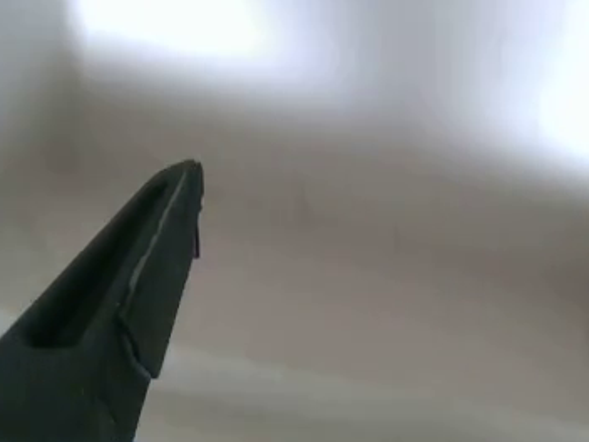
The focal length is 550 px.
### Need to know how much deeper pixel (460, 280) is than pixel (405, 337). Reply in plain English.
Pixel (460, 280) is 4.2 centimetres farther back.

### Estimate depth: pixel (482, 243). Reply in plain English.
Its depth is about 32.5 centimetres.

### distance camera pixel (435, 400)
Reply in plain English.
About 21.3 centimetres.

